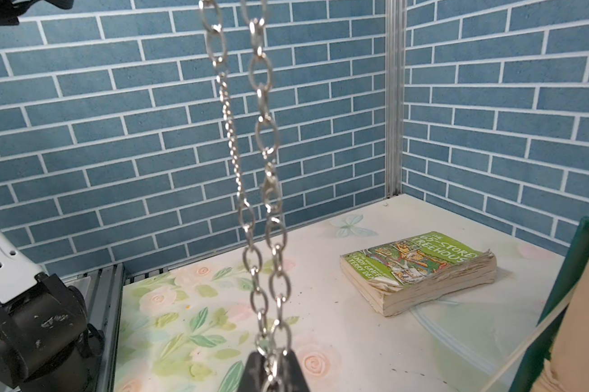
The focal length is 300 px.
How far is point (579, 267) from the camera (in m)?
0.229
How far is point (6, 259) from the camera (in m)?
0.318
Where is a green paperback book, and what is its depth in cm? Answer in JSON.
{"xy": [402, 273], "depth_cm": 46.9}
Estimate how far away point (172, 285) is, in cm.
57.3
